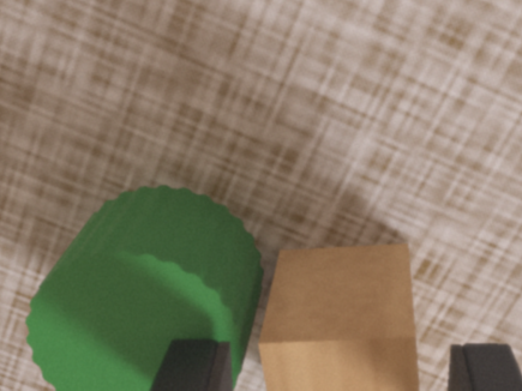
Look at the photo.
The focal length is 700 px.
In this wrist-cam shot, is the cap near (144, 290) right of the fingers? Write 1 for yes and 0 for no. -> 0
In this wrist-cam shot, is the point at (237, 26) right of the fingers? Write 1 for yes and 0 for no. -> 0
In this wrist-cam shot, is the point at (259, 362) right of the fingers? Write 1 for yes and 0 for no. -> 0
